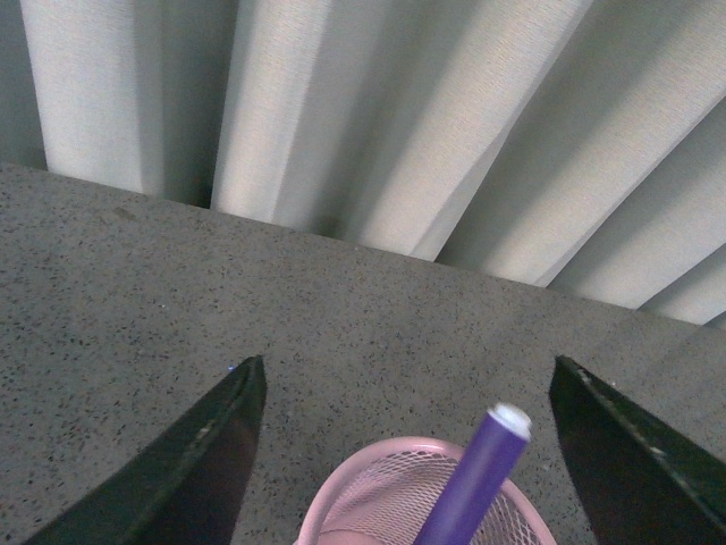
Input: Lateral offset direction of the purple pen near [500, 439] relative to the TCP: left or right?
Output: Right
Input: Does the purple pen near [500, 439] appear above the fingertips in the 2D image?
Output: No
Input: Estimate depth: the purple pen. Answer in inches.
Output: 5 in
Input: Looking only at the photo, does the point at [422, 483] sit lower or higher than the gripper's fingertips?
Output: Lower
